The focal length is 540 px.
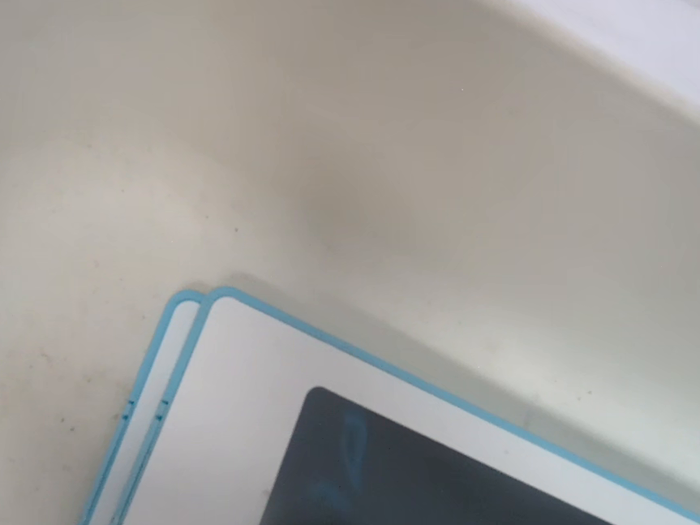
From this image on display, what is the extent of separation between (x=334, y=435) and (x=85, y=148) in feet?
0.282

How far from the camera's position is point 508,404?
148 mm

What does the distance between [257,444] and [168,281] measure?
41mm

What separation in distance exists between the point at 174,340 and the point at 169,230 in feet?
0.083

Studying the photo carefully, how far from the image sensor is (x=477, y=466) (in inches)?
5.32

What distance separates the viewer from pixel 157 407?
0.115 meters

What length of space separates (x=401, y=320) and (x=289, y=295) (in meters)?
0.030

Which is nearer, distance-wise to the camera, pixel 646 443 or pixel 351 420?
pixel 351 420

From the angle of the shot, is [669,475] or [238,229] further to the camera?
[669,475]

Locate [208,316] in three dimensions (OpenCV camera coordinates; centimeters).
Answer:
(-3.3, 1.2, 12.2)

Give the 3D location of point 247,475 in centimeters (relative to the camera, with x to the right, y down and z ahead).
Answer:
(-2.3, 4.5, 11.7)

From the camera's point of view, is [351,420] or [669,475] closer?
[351,420]

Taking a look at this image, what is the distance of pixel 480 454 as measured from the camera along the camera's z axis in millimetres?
136

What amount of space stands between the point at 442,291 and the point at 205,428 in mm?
70

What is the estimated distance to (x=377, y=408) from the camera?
5.16 inches

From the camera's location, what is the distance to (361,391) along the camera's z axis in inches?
5.14

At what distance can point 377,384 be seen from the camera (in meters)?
0.132

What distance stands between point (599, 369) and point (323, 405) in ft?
0.258

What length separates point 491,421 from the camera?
5.49 inches

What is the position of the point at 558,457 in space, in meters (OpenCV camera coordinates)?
(0.050, 0.046, 0.142)

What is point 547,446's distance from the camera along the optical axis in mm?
144
